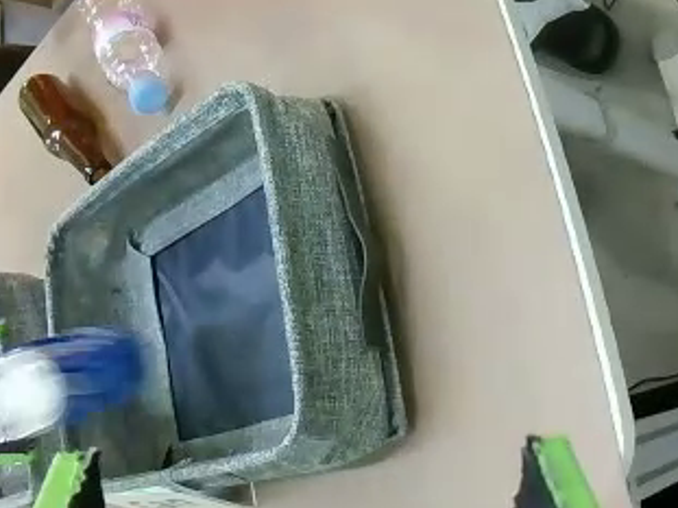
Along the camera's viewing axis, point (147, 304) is 641 mm out.
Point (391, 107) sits 474 mm from the camera.
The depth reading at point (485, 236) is 421 mm.
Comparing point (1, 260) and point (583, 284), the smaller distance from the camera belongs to point (583, 284).
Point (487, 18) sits 425 mm from the camera.
